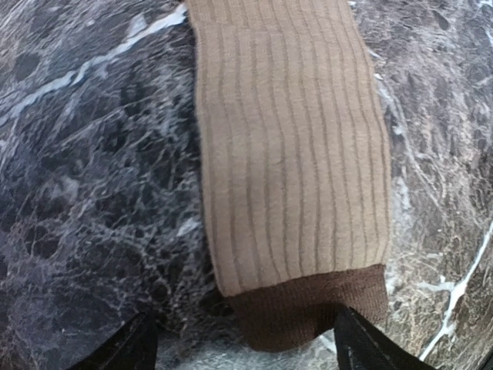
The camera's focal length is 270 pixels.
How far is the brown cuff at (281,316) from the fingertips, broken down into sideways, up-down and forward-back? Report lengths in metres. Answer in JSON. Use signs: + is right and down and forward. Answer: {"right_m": 0.014, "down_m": -0.002, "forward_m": 0.002}
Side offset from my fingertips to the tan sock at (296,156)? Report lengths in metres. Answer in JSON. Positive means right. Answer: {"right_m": 0.020}
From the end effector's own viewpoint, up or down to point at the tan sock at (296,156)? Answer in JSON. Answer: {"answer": "up"}
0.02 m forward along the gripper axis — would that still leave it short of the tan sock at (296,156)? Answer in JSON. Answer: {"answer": true}
